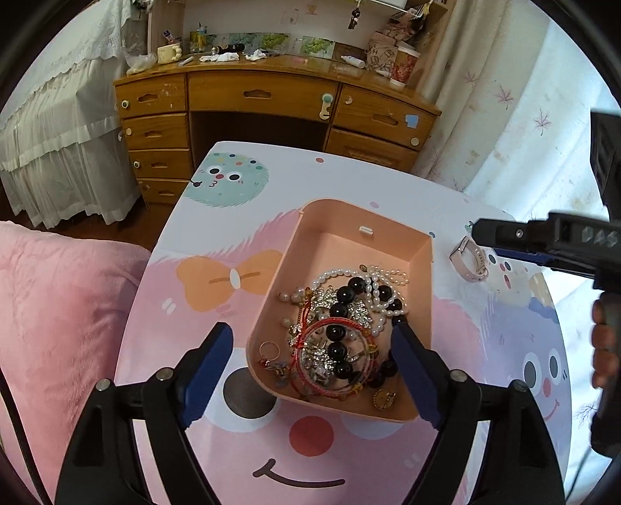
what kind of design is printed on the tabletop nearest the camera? cartoon characters with smiling faces
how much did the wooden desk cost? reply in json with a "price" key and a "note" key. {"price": null, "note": "can't tell the price from a photo"}
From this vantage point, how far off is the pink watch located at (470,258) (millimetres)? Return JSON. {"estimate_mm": 287}
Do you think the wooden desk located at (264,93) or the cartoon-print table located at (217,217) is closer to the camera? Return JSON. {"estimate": "cartoon-print table"}
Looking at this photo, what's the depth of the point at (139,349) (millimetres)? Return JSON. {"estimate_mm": 154}
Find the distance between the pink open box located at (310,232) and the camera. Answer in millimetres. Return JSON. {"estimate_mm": 239}
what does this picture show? a gripper is reaching over a small table where an open container holds a tangle of beaded jewelry, with a wooden desk and curtains in the background.
